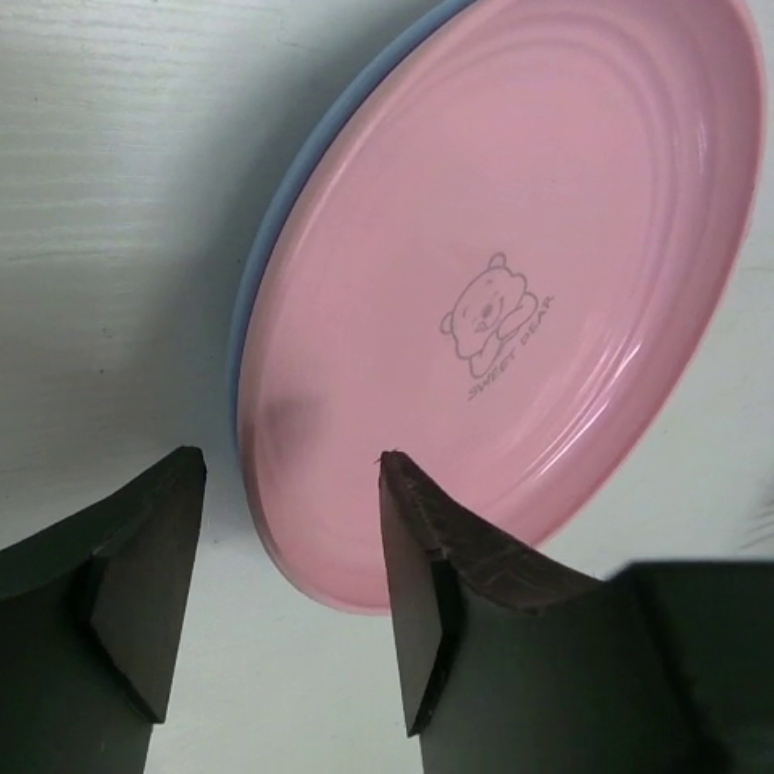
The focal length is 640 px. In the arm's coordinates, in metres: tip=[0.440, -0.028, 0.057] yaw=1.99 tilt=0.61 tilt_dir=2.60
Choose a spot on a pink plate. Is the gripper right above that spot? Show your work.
Pink plate: pixel (505, 257)
Spot straight below the gripper: (257, 427)
Error right in the picture: about 0.089 m
Error up in the picture: about 0.027 m
Picture right, in the arm's axes = (cos(yaw), sin(yaw)) = (cos(1.99), sin(1.99)) = (-0.407, 0.913)
Picture up, in the arm's axes = (-sin(yaw), cos(yaw)) = (-0.913, -0.407)
Move = error right * picture right + error up * picture up = 0.089 * (-0.407, 0.913) + 0.027 * (-0.913, -0.407) = (-0.061, 0.070) m
Target = tip + move = (0.440, -0.028) + (-0.061, 0.070) = (0.379, 0.042) m
Length of the move = sqrt((-0.061)^2 + 0.070^2) = 0.093 m
Lined up (within 0.02 m)? 0.093 >= 0.02, so no
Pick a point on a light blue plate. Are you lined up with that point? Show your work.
Light blue plate: pixel (353, 95)
Spot straight below the gripper: (257, 427)
Error right in the picture: about 0.028 m
Error up in the picture: about 0.076 m
Picture right, in the arm's axes = (cos(yaw), sin(yaw)) = (cos(1.99), sin(1.99)) = (-0.407, 0.913)
Picture up, in the arm's axes = (-sin(yaw), cos(yaw)) = (-0.913, -0.407)
Move = error right * picture right + error up * picture up = 0.028 * (-0.407, 0.913) + 0.076 * (-0.913, -0.407) = (-0.081, -0.005) m
Target = tip + move = (0.440, -0.028) + (-0.081, -0.005) = (0.359, -0.033) m
Length of the move = sqrt((-0.081)^2 + (-0.005)^2) = 0.081 m
Lined up (within 0.02 m)? 0.081 >= 0.02, so no
